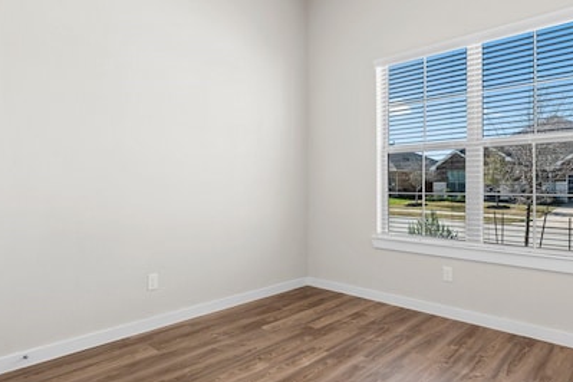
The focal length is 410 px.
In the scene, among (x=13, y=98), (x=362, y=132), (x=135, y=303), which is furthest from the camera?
(x=362, y=132)

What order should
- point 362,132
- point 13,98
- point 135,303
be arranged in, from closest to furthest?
point 13,98, point 135,303, point 362,132

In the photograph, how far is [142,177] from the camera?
311 cm

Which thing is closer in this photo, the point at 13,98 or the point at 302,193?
the point at 13,98

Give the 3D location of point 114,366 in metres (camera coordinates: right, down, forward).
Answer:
(-1.04, 1.06, 2.55)

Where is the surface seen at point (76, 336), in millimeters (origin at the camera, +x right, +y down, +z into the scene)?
(-1376, 958, 2791)

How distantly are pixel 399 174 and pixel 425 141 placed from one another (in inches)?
15.8

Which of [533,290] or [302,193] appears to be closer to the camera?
[533,290]

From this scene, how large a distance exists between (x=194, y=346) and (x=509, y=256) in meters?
2.36

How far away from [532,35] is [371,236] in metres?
2.12

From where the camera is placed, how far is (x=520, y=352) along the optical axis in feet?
8.68

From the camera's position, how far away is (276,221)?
4150mm

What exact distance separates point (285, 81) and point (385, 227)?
1.80 meters

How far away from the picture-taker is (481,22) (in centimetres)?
310

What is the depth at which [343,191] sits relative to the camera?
13.6ft

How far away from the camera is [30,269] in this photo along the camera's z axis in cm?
260

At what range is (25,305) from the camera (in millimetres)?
2580

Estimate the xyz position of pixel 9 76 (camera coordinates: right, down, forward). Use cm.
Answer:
(-163, -68, 248)

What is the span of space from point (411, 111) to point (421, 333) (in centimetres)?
192

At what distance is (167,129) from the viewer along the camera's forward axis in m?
3.25

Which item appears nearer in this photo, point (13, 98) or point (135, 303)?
point (13, 98)

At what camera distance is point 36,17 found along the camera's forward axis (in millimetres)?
2566

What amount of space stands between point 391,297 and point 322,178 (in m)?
1.39
